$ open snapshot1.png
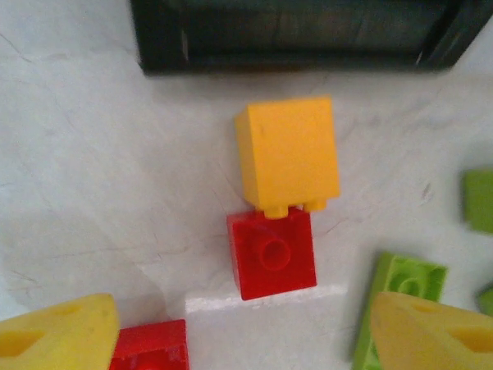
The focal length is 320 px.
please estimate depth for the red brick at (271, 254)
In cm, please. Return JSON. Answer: {"answer_cm": 13.1}
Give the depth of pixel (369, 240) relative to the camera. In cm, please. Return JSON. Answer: {"answer_cm": 16.1}
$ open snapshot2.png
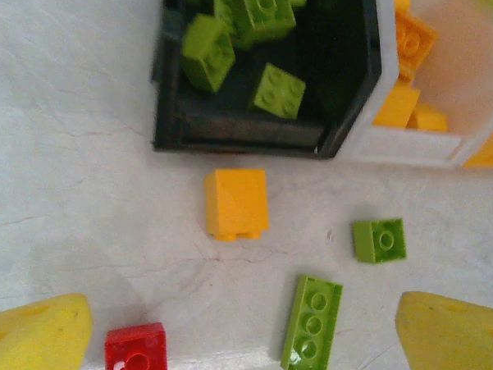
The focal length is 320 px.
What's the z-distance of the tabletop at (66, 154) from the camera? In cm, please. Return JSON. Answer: {"answer_cm": 19.0}
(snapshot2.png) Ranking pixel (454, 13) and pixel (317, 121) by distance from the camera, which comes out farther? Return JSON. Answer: {"answer": "pixel (454, 13)"}
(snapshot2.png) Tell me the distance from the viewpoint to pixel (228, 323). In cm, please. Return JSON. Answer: {"answer_cm": 21.2}
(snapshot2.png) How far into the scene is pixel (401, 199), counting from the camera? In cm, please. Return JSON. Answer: {"answer_cm": 27.7}
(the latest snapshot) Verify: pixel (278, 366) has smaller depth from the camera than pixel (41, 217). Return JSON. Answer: {"answer": false}
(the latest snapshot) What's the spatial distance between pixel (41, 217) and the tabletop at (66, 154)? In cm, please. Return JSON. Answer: {"answer_cm": 3.9}
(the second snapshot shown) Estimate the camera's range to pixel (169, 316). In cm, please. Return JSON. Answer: {"answer_cm": 19.9}
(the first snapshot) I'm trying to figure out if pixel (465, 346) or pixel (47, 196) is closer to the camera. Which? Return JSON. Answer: {"answer": "pixel (465, 346)"}
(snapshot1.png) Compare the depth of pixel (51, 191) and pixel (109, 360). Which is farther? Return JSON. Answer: {"answer": "pixel (51, 191)"}
